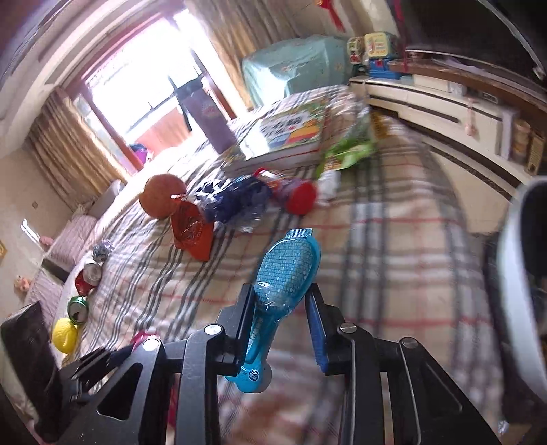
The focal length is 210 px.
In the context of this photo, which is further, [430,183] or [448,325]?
[430,183]

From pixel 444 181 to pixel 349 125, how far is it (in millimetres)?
180

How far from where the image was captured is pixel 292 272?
4.42 inches

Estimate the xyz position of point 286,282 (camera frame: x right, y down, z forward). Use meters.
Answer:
(0.005, 0.025, 0.110)

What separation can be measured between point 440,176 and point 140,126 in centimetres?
403.1

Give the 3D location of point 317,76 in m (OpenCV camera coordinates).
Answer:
(0.289, -1.160, 1.200)

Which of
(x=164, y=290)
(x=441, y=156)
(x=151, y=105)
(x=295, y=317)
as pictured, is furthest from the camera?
(x=151, y=105)

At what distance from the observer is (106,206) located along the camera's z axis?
1.783 m

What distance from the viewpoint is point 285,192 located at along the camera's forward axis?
7.78 inches

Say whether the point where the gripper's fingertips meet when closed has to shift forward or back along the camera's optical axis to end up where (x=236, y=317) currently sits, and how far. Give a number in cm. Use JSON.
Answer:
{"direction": "back", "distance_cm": 4.0}

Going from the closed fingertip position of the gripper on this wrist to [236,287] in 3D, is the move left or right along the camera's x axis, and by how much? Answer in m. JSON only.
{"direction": "left", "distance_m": 0.037}

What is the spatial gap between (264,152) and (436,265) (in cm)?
24.9

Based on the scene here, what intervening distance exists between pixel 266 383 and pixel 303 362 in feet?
0.103

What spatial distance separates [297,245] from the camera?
0.399ft

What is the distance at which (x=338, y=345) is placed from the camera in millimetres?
73

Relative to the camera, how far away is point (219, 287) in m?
0.187

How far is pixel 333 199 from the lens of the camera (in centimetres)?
19.5

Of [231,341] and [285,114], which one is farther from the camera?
[285,114]

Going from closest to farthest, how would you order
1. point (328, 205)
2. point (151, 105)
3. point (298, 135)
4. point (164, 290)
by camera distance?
1. point (328, 205)
2. point (164, 290)
3. point (298, 135)
4. point (151, 105)

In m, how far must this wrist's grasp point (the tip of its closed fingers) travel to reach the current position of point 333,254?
0.054

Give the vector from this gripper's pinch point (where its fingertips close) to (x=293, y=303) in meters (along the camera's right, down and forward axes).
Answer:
(0.007, 0.000, -0.021)

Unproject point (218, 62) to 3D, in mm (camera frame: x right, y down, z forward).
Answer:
(-635, -1854, 1616)

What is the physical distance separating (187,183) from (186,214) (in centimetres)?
22.5

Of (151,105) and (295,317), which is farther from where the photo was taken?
(151,105)

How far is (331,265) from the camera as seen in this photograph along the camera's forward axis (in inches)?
5.89

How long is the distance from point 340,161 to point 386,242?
3.87 inches

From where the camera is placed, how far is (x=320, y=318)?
8.6cm
